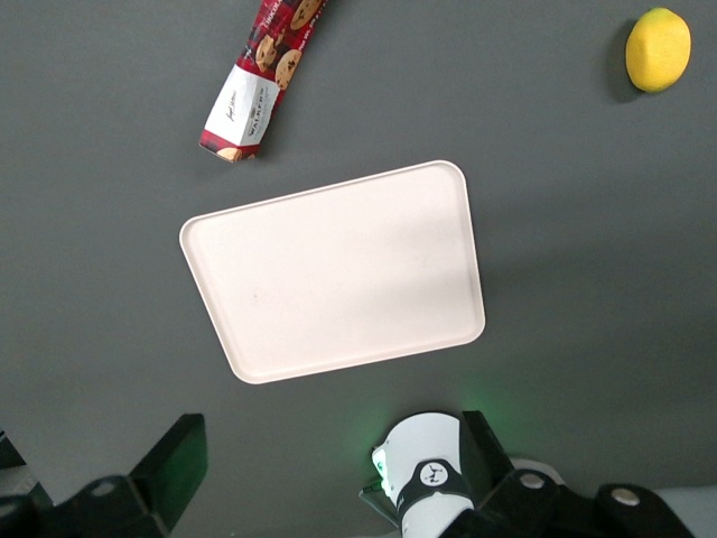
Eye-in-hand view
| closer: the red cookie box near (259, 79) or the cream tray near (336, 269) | The red cookie box. |
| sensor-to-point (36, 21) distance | 18.6 inches. |
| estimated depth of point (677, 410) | 25.9 inches. |
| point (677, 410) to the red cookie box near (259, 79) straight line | 29.4 inches. |
